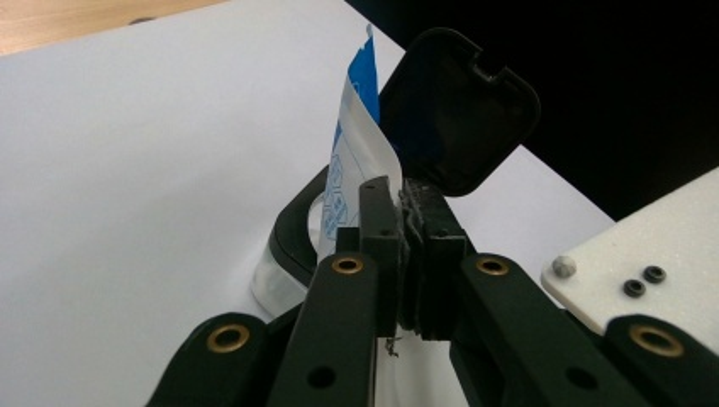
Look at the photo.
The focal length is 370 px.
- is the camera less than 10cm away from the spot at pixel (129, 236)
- No.
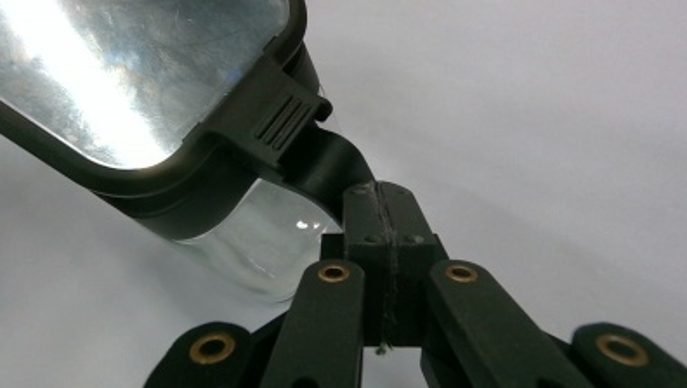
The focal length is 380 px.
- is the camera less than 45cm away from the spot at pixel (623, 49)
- Yes.
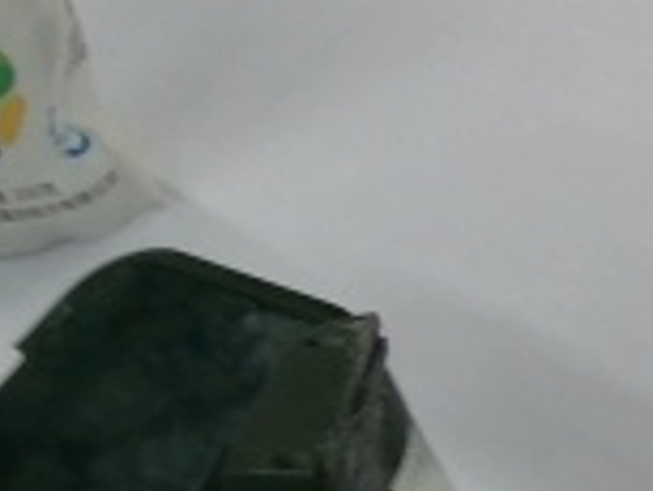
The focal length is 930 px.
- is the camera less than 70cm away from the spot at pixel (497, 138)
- Yes.
